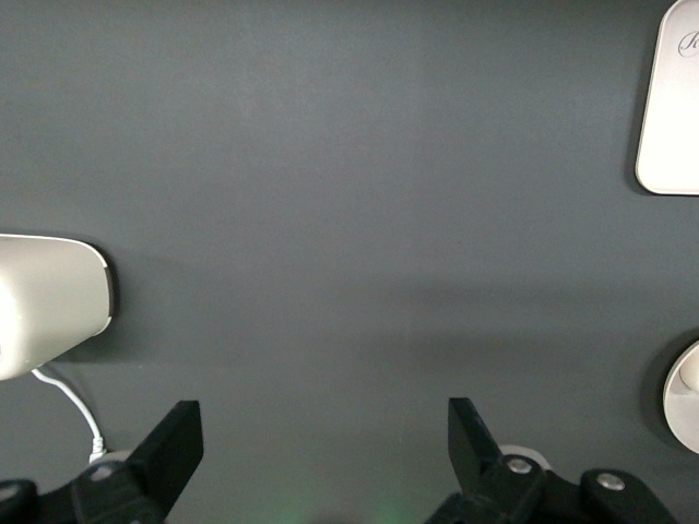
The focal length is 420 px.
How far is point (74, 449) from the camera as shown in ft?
2.070

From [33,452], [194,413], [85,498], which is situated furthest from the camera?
[33,452]

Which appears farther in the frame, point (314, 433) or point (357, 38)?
point (314, 433)

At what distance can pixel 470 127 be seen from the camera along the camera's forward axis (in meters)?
0.511

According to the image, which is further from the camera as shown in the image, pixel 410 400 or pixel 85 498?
pixel 410 400

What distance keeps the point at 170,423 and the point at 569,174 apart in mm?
532

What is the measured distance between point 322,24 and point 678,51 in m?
0.412

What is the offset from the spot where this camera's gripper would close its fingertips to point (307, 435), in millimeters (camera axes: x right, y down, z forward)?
(-55, 182, 447)

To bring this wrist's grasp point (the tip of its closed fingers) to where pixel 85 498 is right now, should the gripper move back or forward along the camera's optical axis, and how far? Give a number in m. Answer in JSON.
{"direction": "back", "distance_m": 0.069}

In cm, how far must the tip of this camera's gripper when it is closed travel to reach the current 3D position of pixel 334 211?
39.8

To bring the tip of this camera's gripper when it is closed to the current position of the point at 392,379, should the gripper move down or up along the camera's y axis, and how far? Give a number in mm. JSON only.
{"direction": "down", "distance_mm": 94}

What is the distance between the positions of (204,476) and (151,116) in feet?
1.690

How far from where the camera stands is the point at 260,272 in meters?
0.560

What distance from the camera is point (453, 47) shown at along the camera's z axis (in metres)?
0.493

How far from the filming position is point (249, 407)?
0.604m

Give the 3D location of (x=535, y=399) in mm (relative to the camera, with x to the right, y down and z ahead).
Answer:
(255, 184, 586)

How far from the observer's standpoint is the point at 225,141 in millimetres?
524

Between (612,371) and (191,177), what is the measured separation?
0.617 m

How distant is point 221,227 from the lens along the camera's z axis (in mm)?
548

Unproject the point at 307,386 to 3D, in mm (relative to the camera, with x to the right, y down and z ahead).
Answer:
(-64, 169, 594)

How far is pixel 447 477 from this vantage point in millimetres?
618

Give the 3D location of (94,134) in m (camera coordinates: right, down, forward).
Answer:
(-0.325, -0.166, 0.527)

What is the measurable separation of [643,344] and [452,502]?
60.7cm

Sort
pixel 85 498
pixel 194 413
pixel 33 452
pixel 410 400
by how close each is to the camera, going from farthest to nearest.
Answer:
pixel 33 452, pixel 410 400, pixel 194 413, pixel 85 498

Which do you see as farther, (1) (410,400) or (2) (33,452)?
(2) (33,452)

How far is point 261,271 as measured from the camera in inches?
22.01

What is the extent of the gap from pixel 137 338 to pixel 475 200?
1.620 feet
